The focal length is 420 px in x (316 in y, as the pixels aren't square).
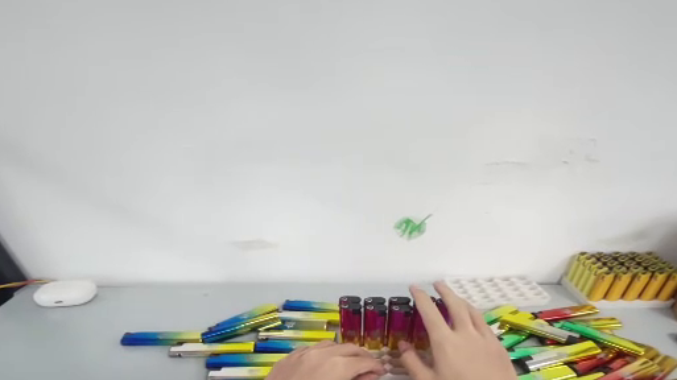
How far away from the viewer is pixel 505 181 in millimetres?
493

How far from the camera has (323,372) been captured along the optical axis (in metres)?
0.273

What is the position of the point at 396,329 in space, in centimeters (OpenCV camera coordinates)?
(5.5, 17.0, 36.6)

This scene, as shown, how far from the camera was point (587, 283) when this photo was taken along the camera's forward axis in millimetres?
470

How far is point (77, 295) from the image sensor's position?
1.629 ft

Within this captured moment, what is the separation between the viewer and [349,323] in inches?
14.60

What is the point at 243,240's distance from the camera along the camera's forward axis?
20.47 inches

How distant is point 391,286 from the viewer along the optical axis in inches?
20.95

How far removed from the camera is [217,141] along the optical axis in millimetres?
484

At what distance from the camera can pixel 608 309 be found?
1.489 ft
